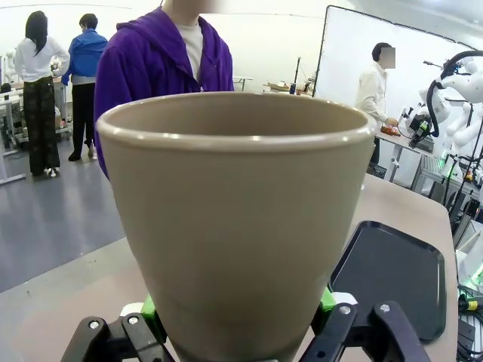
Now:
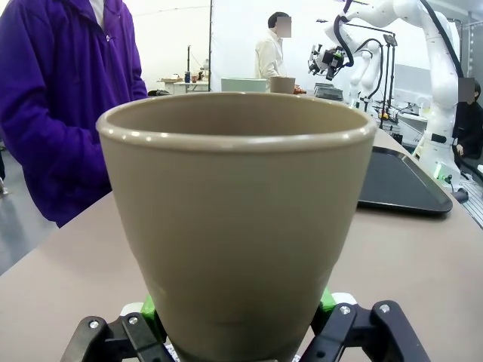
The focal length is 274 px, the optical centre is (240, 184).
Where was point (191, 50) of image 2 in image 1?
[300, 62]
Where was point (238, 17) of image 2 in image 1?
[350, 40]
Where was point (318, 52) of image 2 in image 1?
[408, 115]
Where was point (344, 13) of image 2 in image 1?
[440, 79]
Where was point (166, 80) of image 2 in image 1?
[272, 85]
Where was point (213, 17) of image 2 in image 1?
[325, 35]
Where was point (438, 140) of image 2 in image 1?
out of view
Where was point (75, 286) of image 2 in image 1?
hidden
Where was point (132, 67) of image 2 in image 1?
hidden
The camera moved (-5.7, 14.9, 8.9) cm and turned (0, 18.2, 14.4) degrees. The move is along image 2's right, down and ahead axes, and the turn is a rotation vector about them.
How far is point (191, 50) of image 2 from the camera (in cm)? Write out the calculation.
Same point in image 1: (300, 62)
Lens distortion: too large to triangulate
Depth by eye ≈ 455.1 cm
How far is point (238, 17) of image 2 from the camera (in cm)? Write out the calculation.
Same point in image 1: (350, 40)
Lens distortion: too large to triangulate
Depth by eye ≈ 301.5 cm
